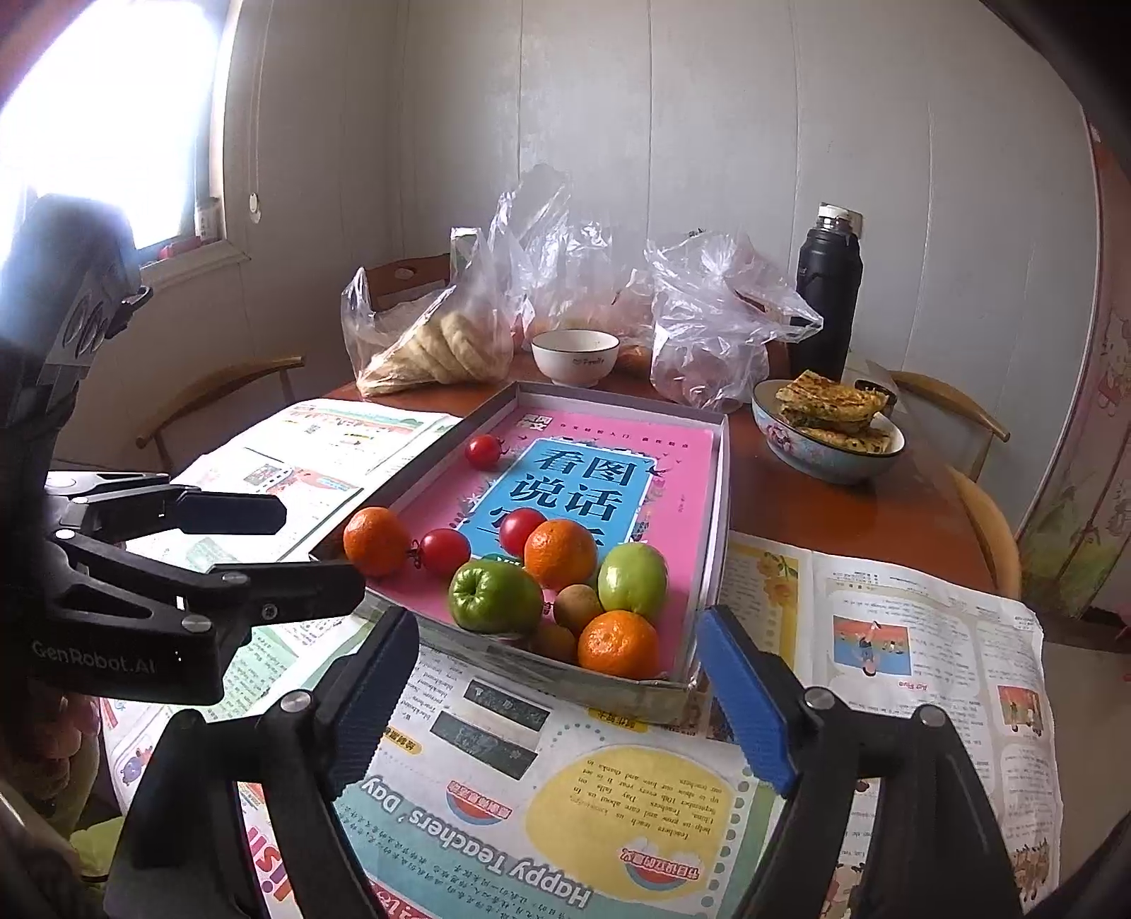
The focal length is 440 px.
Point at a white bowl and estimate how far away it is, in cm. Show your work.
Position in the image: (571, 355)
Edges: (533, 352), (614, 361)
Apparent size = sqrt((614 - 533)**2 + (361 - 352)**2) = 81 px
Actual size ~ 10.0 cm
Distance from the camera = focal length * actual size / apparent size = 440 * 10.0 / 81 = 54.3 cm
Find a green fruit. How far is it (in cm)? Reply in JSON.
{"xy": [493, 598], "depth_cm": 18.6}
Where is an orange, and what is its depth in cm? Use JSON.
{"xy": [618, 642], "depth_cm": 18.2}
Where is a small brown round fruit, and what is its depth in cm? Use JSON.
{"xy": [575, 607], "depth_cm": 21.3}
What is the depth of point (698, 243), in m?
0.47
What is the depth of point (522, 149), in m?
0.98
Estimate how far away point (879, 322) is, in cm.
87.1
